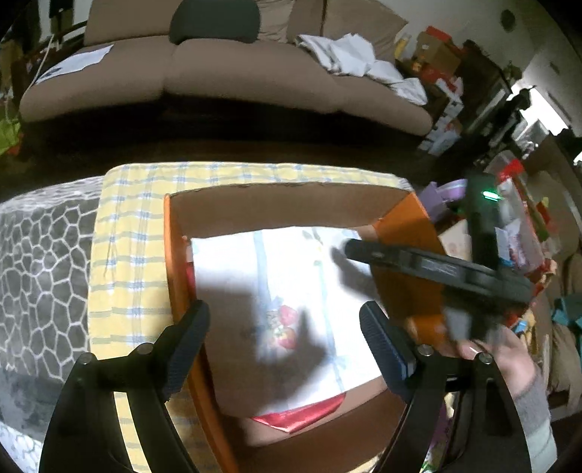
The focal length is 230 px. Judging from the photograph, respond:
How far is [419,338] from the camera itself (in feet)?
0.894

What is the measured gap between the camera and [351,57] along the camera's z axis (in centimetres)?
77.7

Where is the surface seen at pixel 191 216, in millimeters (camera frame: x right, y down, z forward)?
(-91, -18, 197)

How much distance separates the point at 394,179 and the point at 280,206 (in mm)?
334

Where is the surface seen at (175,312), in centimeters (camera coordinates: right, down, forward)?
(-7.1, 4.6, 12.4)

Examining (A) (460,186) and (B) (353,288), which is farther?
(A) (460,186)

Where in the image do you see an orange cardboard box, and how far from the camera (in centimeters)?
(170, 253), 14.1 centimeters

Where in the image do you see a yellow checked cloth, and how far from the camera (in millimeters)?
(129,260), 210 millimeters

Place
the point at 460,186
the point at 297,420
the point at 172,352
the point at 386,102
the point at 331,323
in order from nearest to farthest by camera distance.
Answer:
the point at 172,352 → the point at 297,420 → the point at 331,323 → the point at 460,186 → the point at 386,102

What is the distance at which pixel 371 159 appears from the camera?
3.751ft

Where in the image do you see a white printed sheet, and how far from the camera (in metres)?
(283, 286), 0.216 metres

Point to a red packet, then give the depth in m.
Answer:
[301, 418], 0.159 m

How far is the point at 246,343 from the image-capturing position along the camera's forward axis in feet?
0.574

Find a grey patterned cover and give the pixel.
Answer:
(35, 260)

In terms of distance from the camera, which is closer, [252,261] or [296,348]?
[296,348]

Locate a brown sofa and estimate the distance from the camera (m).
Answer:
(215, 73), 0.544 m

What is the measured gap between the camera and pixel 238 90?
0.604 metres

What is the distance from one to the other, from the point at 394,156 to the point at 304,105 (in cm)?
68.8

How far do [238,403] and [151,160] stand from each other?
2.783ft

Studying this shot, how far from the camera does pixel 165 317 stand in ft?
0.653

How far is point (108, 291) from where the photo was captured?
0.185 meters

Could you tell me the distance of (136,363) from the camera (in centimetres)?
6.1

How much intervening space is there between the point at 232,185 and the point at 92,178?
0.249 metres
